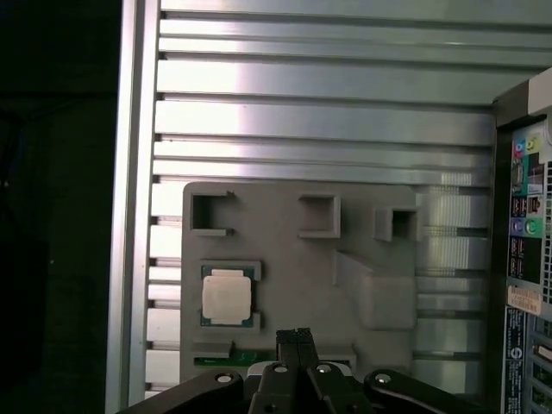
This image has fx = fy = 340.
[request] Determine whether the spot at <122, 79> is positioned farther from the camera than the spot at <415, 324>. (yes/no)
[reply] Yes.
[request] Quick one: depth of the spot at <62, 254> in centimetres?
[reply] 117.9
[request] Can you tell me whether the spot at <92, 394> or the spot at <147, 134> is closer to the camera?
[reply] spot at <147, 134>
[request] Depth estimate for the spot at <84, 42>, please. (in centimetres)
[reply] 116.6
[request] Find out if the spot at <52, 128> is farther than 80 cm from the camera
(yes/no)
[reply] Yes.
